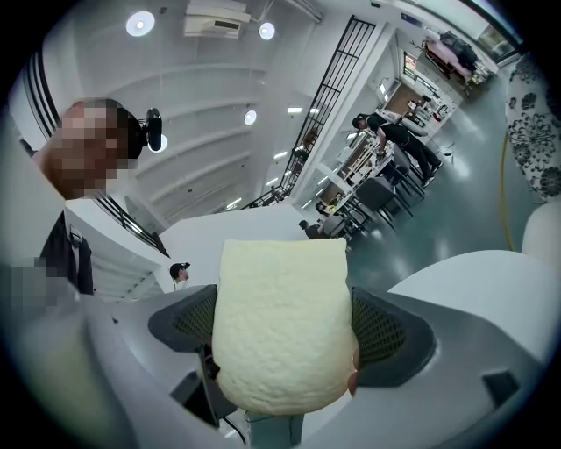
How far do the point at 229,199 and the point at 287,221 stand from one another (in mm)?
5549

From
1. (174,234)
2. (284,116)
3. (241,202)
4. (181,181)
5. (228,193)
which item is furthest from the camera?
(241,202)

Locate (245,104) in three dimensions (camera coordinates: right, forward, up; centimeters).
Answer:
(-143.0, 425.4, 484.6)

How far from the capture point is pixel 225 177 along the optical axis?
21.497 ft

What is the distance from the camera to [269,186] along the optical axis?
9.719 m

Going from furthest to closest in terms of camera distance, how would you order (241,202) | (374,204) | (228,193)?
(241,202) → (228,193) → (374,204)

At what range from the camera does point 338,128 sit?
352.9 centimetres

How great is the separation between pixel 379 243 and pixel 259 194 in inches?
327.99

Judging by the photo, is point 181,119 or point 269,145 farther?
point 269,145

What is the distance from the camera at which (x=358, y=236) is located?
268.6 centimetres

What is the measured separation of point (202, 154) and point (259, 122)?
3.137 metres

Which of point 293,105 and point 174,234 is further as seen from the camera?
point 293,105

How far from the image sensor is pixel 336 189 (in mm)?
9546

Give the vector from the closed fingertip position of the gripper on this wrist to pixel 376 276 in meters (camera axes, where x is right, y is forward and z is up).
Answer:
(1.075, 1.123, -0.547)

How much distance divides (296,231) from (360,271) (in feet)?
8.457

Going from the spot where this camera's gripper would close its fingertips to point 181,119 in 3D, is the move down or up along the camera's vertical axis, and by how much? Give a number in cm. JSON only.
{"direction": "up", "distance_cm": 338.6}

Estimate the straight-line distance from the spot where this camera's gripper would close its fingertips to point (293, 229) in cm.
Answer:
398.3

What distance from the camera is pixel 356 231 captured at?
3.003 meters

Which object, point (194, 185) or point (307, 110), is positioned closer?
point (194, 185)

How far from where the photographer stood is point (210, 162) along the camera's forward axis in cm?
525.1

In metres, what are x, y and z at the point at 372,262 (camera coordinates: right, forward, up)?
(1.214, 1.519, -0.528)

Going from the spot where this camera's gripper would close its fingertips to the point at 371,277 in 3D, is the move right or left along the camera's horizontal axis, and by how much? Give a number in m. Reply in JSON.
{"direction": "right", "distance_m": 1.064}

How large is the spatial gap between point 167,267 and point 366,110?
8.234 meters

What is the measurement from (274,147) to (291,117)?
74.26 inches

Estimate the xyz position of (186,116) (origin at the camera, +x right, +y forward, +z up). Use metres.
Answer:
(-3.066, 3.029, 3.469)

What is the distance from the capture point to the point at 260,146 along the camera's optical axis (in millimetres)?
6451

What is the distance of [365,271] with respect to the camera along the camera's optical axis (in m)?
1.504
